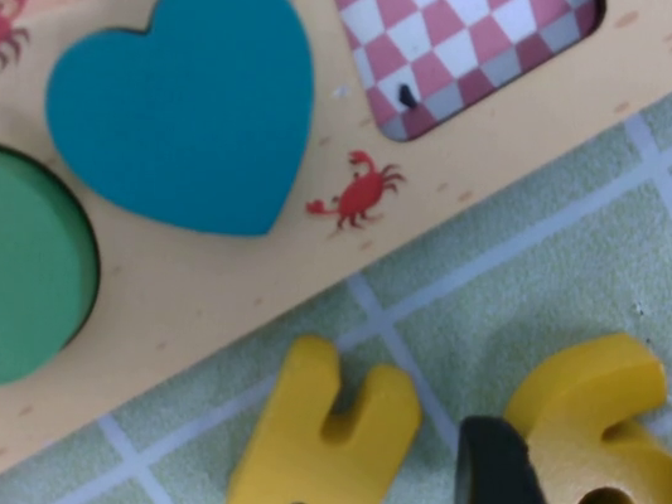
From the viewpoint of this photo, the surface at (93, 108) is 9.9 cm away.
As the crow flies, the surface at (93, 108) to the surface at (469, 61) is 5.1 cm.
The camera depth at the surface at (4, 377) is 10.7 cm.
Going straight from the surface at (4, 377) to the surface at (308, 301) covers 4.5 cm.
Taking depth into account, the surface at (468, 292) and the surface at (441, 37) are 3.8 cm apart.
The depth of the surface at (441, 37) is 10.8 cm.
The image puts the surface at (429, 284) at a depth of 11.9 cm.
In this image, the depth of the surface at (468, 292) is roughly 11.9 cm.
